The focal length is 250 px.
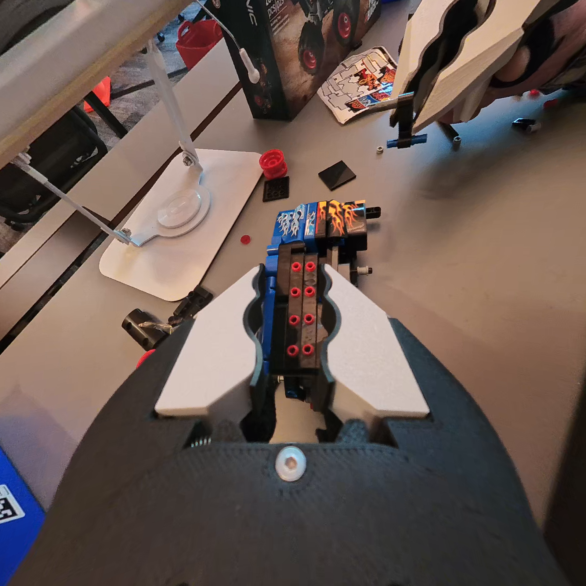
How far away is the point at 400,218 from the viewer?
0.240m

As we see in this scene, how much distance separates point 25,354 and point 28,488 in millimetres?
148

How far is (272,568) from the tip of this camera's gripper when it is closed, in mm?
128

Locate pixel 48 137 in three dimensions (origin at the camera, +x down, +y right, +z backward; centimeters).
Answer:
(-60.2, -94.4, -95.0)

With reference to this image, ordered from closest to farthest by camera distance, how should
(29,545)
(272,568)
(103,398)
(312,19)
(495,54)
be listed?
1. (272,568)
2. (495,54)
3. (29,545)
4. (103,398)
5. (312,19)

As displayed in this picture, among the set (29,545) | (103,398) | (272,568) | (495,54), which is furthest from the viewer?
(103,398)

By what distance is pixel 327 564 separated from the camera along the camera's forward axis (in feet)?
0.124

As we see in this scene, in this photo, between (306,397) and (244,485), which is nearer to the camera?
(244,485)

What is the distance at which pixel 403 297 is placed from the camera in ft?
0.685

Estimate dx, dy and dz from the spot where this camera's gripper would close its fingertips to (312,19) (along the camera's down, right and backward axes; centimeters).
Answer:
(-31.7, 2.3, -14.7)

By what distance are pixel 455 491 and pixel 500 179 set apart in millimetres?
285

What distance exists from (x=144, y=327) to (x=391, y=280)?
0.800ft

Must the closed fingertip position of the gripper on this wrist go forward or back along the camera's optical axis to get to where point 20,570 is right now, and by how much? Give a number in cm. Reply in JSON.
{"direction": "back", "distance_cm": 11.1}

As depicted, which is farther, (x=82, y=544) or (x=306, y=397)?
(x=306, y=397)

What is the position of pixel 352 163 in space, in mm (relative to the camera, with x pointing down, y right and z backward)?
(-150, 69, -285)

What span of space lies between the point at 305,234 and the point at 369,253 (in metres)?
0.087

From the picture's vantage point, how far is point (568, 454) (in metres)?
0.144

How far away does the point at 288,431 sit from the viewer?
0.189m

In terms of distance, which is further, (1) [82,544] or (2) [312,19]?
(2) [312,19]

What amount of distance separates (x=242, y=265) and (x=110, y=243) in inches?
8.13

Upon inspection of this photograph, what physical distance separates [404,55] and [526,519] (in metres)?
0.218

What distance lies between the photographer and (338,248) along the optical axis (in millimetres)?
173

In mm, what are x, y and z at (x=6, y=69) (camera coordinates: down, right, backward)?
(-126, -160, -138)

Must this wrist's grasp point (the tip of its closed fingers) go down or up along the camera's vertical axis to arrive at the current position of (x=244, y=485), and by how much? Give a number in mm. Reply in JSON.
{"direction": "down", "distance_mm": 52}

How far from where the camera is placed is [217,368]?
0.073m

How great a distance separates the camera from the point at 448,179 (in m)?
0.244

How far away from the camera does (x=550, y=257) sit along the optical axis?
0.192 m
